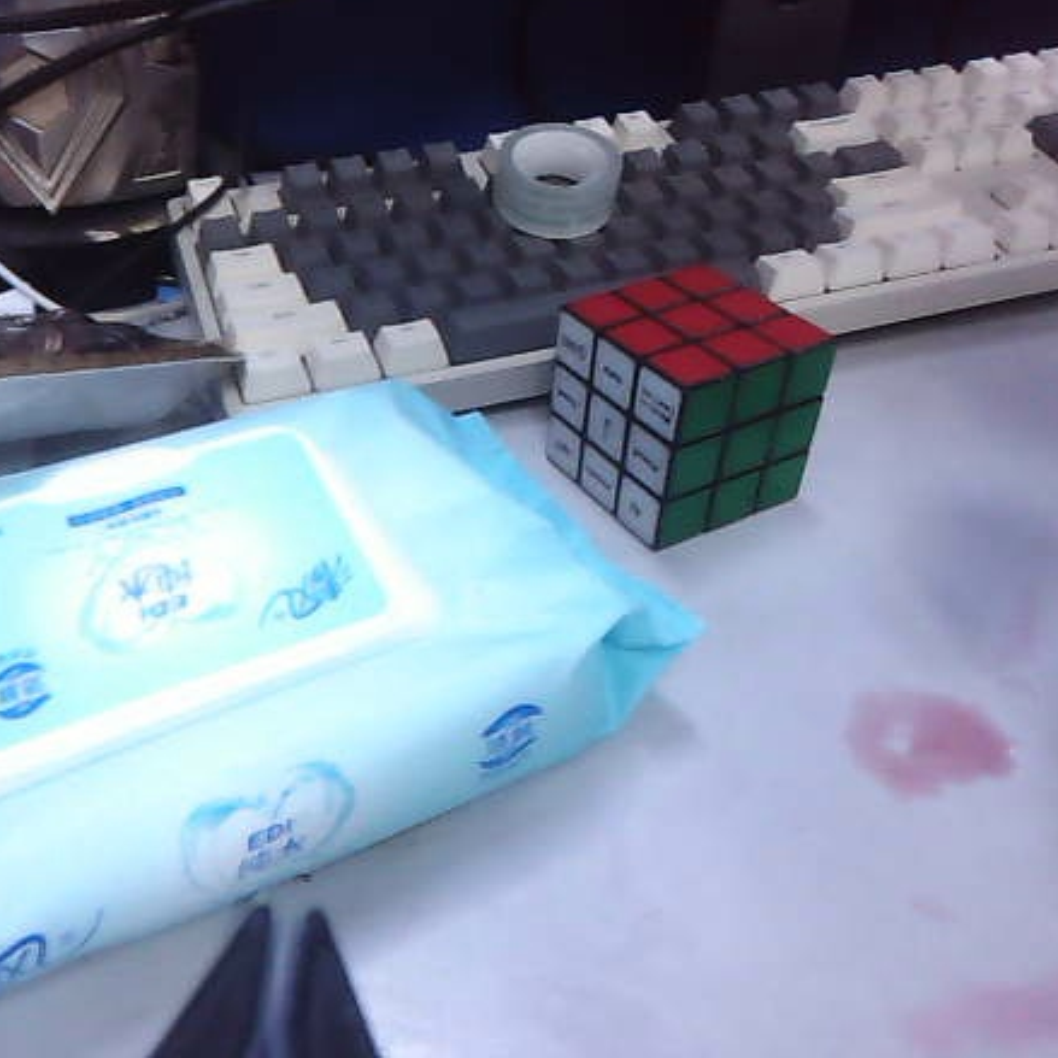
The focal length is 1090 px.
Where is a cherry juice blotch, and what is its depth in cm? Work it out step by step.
Location: (921, 743)
Opposite edges: (849, 745), (1011, 745)
Span in the image = 1011 − 849 = 162 px
Actual span ≈ 3.7 cm
Distance from the camera = focal length × actual span ÷ span in the image = 1090 × 3.7 ÷ 162 = 24.9 cm
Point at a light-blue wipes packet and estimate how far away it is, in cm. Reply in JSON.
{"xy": [85, 697], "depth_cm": 21.0}
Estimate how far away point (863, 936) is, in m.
0.23
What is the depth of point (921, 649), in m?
0.29
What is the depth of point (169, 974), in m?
0.22
